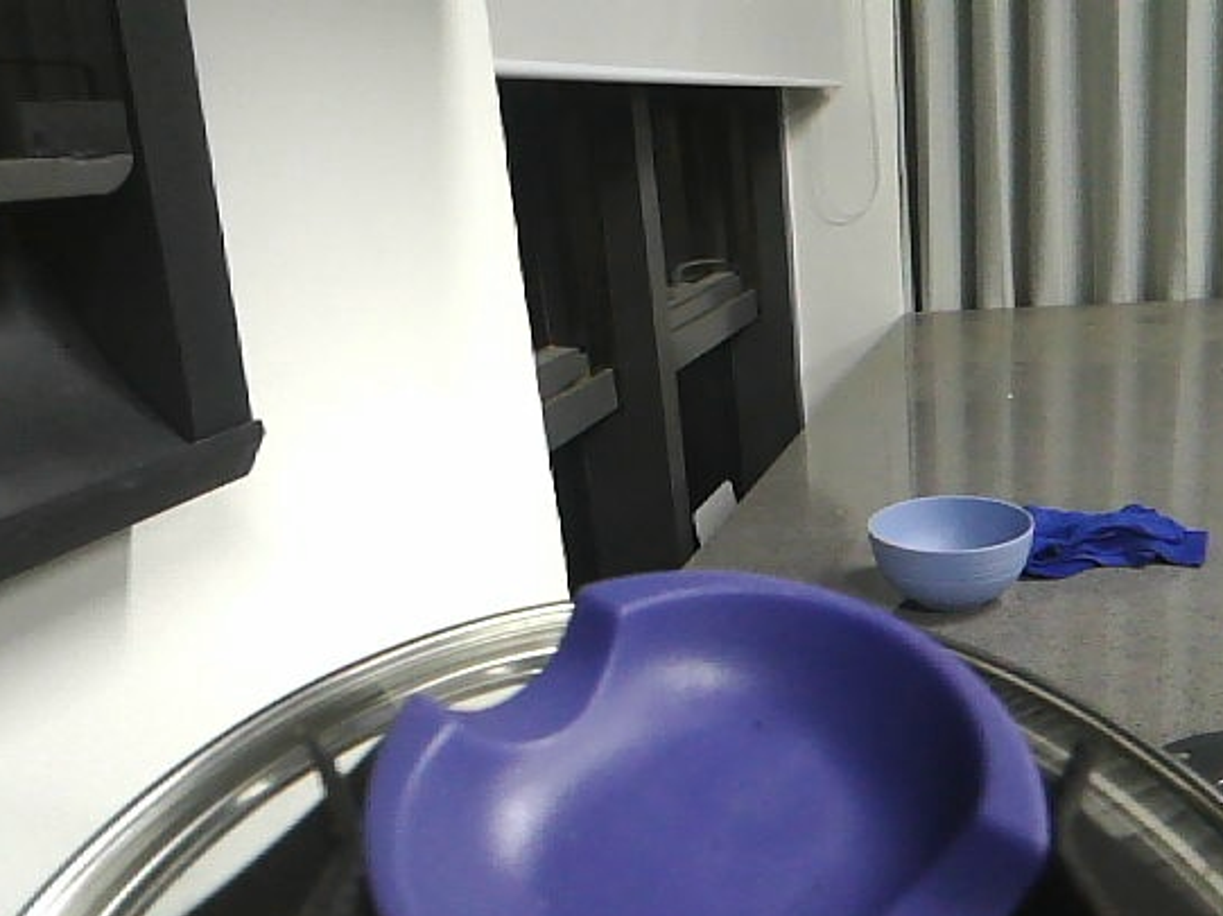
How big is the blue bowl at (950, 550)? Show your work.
Physical span ≈ 13.4 cm
Opposite edges: (873, 554), (1031, 554)
Span in pixels = 1031 − 873 = 158 px
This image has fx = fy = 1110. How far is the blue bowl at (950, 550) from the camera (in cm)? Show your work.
Distance = focal length × physical span ÷ span in pixels = 1110 × 13.4 ÷ 158 = 94.1 cm
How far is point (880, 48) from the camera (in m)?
2.394
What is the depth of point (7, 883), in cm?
42.0
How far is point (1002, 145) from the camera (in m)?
2.408
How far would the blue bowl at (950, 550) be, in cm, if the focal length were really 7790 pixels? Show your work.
Distance = focal length × physical span ÷ span in pixels = 7790 × 13.4 ÷ 158 = 660.7 cm
